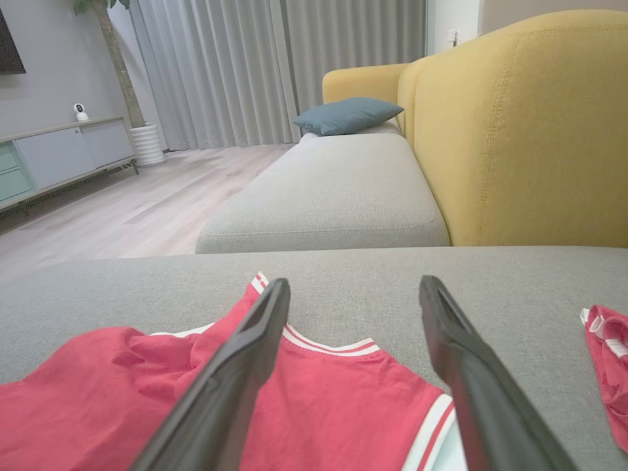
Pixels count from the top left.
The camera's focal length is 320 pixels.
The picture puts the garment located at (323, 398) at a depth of 24 centimeters.
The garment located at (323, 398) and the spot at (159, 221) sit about 188 centimeters from each other.
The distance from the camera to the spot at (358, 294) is 37 centimeters.
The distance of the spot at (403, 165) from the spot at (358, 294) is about 75 centimeters.
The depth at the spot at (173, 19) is 364 centimeters.
